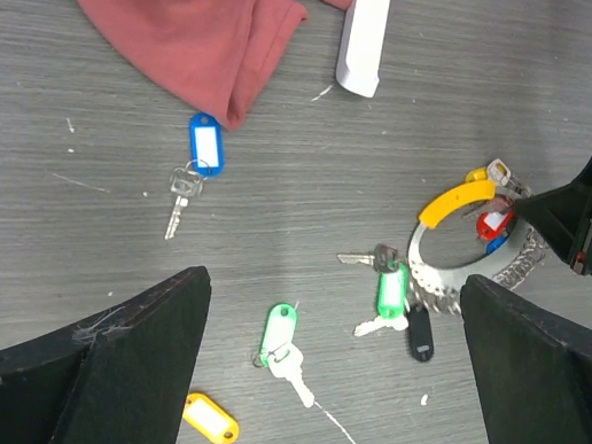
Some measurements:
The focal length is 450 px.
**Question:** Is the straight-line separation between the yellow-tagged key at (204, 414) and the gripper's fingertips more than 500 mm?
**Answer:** No

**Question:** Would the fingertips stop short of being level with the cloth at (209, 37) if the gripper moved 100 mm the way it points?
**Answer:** Yes

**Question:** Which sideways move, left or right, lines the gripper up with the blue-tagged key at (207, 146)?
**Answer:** Left

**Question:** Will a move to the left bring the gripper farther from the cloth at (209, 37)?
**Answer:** No

